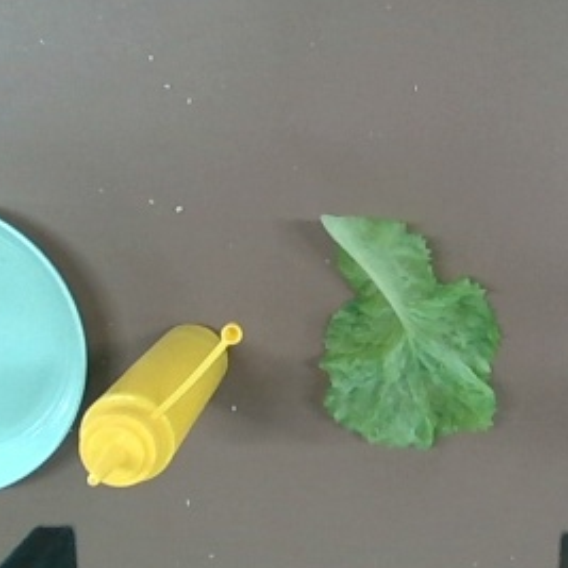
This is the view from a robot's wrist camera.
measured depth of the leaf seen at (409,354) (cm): 53
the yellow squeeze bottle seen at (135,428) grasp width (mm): 46
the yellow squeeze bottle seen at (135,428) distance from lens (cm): 39
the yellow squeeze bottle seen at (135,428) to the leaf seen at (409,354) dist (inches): 8
